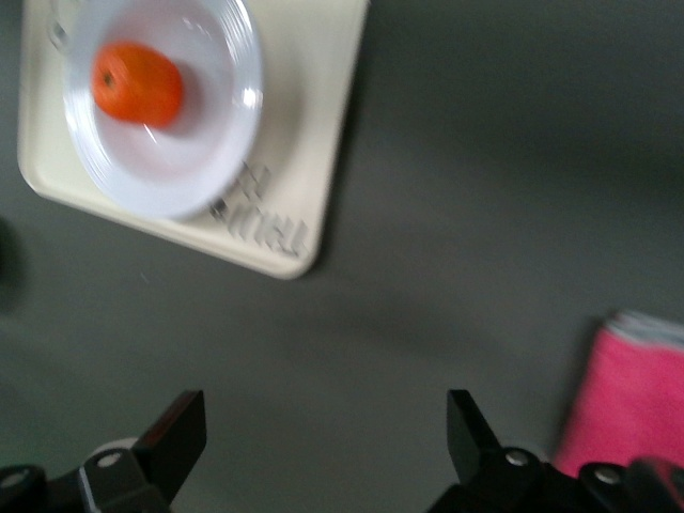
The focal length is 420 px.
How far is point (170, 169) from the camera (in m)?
0.398
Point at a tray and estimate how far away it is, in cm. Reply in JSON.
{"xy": [311, 128], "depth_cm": 33.6}
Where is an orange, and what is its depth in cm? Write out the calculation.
Position in the image: (135, 84)
Edges: (128, 122), (147, 46)
Size in pixels = sqrt((147 - 128)**2 + (122 - 46)**2) = 78 px
Actual size ~ 6.5 cm
Distance = focal length * actual size / size in pixels = 420 * 6.5 / 78 = 35.0 cm
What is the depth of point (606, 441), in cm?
26.5
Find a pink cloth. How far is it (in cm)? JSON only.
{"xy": [625, 397], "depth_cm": 25.8}
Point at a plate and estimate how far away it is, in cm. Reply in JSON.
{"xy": [161, 160], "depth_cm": 40.3}
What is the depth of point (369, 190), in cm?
32.4
